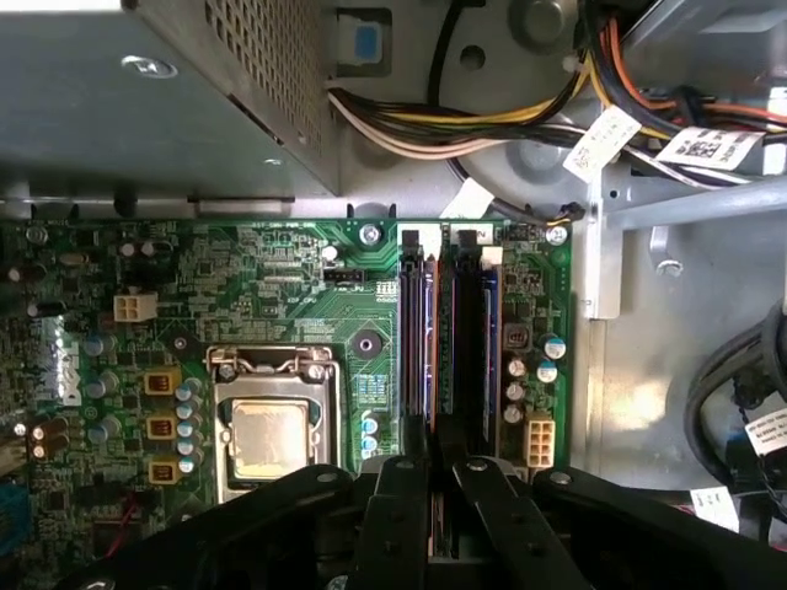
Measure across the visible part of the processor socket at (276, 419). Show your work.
Actual size ≈ 4.9 cm
Edges: (214, 425), (338, 415)
Apparent size = √((338 - 214)² + (425 - 415)²) = 124 px
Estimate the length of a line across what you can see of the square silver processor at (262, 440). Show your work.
Actual size ≈ 3.0 cm
Edges: (233, 440), (309, 440)
Apparent size = 309 - 233 = 76 px
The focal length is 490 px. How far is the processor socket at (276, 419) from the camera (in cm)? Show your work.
Depth = focal length · actual size / apparent size = 490 · 4.9 / 124 = 19.4 cm
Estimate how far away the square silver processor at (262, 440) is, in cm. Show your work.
Depth = focal length · actual size / apparent size = 490 · 3.0 / 76 = 19.3 cm
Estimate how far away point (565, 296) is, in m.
0.19
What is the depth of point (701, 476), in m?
0.21
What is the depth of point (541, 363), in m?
0.18
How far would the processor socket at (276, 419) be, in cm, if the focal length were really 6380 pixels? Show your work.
Depth = focal length · actual size / apparent size = 6380 · 4.9 / 124 = 252.1 cm
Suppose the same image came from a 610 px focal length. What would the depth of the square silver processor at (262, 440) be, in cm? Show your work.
Depth = focal length · actual size / apparent size = 610 · 3.0 / 76 = 24.1 cm
